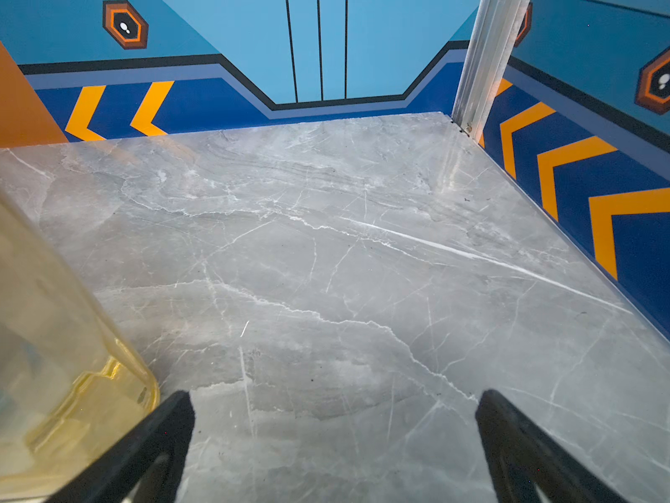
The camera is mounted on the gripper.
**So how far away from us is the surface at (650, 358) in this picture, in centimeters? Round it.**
It's about 18 cm away.

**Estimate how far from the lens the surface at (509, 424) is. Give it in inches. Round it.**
Close to 3 in.

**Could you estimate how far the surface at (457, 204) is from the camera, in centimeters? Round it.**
Roughly 28 cm from the viewpoint.

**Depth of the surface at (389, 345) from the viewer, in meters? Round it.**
The depth is 0.19 m.

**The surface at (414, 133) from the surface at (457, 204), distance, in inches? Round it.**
approx 6 in

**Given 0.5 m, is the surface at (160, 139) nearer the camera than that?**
Yes

